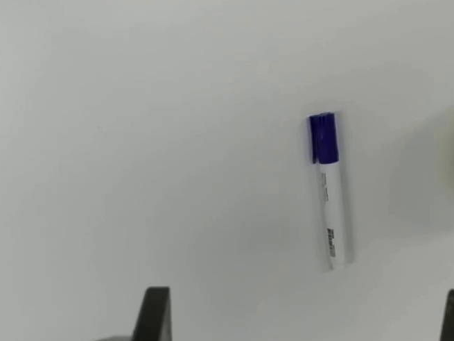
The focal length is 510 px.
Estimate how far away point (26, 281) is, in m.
0.459
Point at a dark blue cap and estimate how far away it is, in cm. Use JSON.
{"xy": [324, 145], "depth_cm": 39.5}
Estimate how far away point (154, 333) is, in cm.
12.7
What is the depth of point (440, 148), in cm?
40.8
